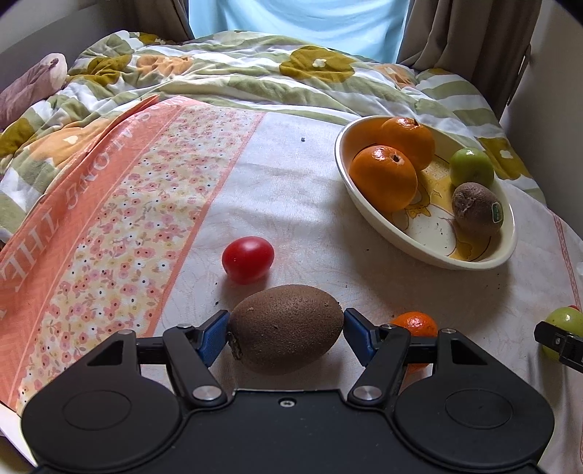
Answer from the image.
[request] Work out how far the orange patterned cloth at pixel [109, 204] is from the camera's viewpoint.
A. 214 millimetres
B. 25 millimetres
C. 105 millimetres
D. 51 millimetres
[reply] A
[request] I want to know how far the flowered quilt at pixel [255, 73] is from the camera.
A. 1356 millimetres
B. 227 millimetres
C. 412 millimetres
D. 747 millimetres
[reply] D
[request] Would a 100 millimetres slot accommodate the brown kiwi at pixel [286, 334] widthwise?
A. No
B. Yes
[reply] B
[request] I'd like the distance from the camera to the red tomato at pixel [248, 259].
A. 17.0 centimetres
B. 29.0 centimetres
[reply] A
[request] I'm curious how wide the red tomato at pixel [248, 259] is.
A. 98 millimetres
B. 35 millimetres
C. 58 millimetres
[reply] B
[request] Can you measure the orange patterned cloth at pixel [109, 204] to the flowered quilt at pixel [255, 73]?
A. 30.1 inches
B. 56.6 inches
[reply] A
